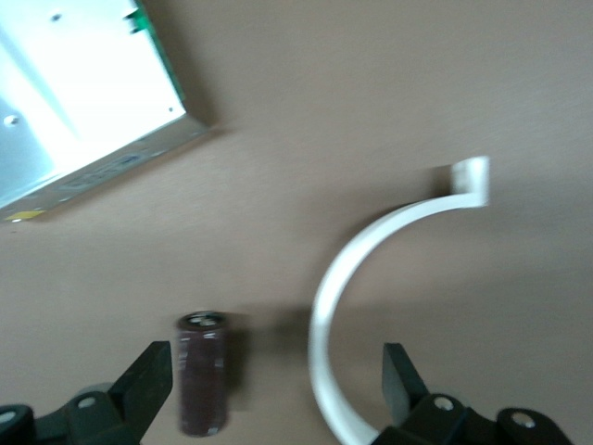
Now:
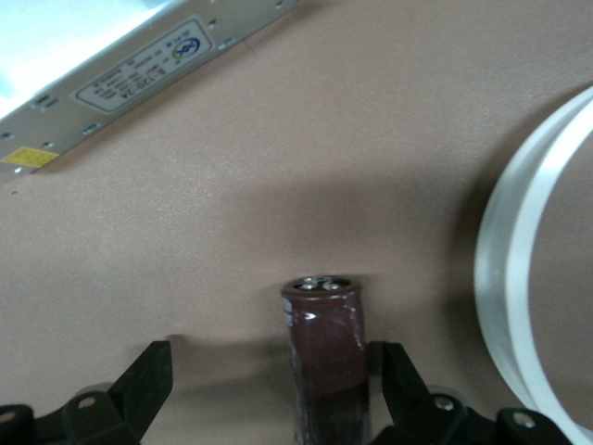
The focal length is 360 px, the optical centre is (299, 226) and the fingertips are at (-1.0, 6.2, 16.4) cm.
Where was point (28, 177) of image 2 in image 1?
[23, 223]
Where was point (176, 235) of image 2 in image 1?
[115, 276]
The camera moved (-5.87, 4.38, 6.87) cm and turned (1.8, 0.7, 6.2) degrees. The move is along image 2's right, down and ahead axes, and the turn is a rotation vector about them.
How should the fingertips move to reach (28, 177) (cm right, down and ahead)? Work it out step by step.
Match in image 1: (23, 223)
Lens distortion: small
Without the rotation = (23, 223) rotated by (-1.8, -0.7, -6.2) degrees = (17, 265)
Parallax in y = 265 − 177 = 88 px
Pixels from centre = 265 − 226 = 39 px
Depth = (focal length × move down − pixels from centre × move ahead) / parallax = (360 × 4.38 − 39 × 6.87) / 88 = (1576.8 − 267.93) / 88 = 1308.87 / 88 = 14.9 cm
Right of the camera ≈ -11.4 cm
Down from the camera ≈ -2.0 cm
From the fingertips = (right, down, depth) − fingertips = (-11.4, -2.0, 14.9) − (-1.0, 6.2, 16.4) = (-10.4, -8.2, -1.5) cm
Between the fingers? no
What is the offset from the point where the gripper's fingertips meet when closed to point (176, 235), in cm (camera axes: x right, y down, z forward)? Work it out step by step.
Match in image 1: (115, 276)
Lens distortion: small
Without the rotation = (115, 276) rotated by (-1.8, -0.7, -6.2) degrees = (116, 308)
Parallax in y = 308 − 235 = 73 px
Pixels from centre = 308 − 226 = 82 px
Depth = (focal length × move down − pixels from centre × move ahead) / parallax = (360 × 4.38 − 82 × 6.87) / 73 = (1576.8 − 563.34) / 73 = 1013.46 / 73 = 13.9 cm
Right of the camera = (x − centre x) × depth / focal length = (176 − 299) × 13.9 / 360 = -4.7 cm
Down from the camera = (y − centre y) × depth / focal length = (235 − 226) × 13.9 / 360 = 0.3 cm
From the fingertips = (right, down, depth) − fingertips = (-4.7, 0.3, 13.9) − (-1.0, 6.2, 16.4) = (-3.7, -5.9, -2.5) cm
Between the fingers? no
